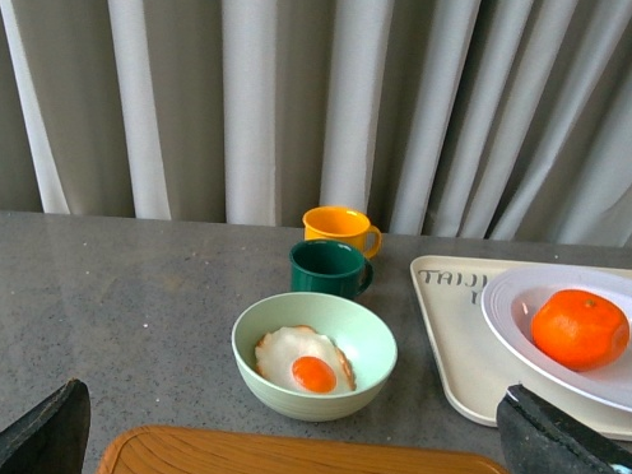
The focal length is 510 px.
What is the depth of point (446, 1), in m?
0.522
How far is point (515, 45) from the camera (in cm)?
52.1
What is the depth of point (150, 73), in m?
0.581
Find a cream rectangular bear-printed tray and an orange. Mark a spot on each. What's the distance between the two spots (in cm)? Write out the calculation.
Cream rectangular bear-printed tray: at (478, 367), depth ≈ 45.4 cm
Orange: at (580, 328), depth ≈ 42.0 cm
Difference in the image plane ≈ 7.9 cm
Depth difference = 45.4 - 42.0 = 3.4 cm
Straight-line distance = √(difference in the image plane² + depth difference²) = √(7.9² + 3.4²) = 8.6 cm
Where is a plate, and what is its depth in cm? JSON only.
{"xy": [512, 297], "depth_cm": 50.7}
